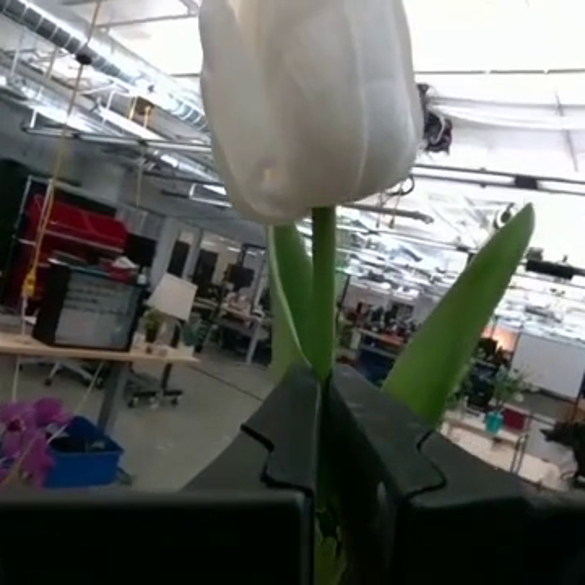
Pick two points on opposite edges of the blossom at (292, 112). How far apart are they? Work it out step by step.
Physical size ≈ 4.0 cm
Edges: (207, 112), (421, 112)
Apparent size = 421 − 207 = 214 px
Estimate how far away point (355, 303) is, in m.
5.028
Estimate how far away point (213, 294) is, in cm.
522.1
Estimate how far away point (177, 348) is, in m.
3.313
